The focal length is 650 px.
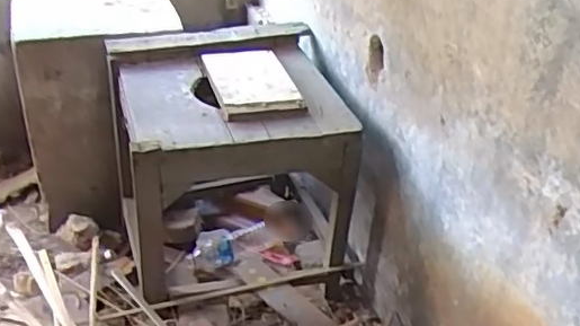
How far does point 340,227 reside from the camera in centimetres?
140.9

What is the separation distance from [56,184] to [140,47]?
444 millimetres

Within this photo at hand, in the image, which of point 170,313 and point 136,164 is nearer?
point 136,164

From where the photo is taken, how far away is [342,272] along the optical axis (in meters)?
1.406

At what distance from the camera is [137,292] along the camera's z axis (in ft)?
4.207

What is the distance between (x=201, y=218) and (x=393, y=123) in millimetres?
579

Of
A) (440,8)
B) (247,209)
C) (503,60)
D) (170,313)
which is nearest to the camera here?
(503,60)

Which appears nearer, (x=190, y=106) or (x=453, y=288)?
(x=453, y=288)

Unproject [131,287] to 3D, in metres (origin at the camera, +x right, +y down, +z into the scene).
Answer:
(-0.312, 0.243, 1.288)

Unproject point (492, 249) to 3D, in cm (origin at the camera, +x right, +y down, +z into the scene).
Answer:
(29.2, 12.5, 94.1)

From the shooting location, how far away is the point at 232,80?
131.2 cm

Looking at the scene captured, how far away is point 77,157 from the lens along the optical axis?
1509 millimetres

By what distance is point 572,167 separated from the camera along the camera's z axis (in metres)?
0.776

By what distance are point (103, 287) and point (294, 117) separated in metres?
0.517

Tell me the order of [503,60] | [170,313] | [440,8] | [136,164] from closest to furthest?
[503,60], [440,8], [136,164], [170,313]

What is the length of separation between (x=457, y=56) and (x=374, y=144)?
0.270m

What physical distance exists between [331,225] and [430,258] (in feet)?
1.189

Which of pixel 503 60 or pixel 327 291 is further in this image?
pixel 327 291

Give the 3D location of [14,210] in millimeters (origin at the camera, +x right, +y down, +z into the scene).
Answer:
(-656, 112, 1561)

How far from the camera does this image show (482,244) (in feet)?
3.160

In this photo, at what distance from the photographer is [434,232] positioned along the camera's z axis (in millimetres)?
1090

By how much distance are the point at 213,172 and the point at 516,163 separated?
0.504 meters

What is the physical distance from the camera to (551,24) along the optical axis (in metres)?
0.773
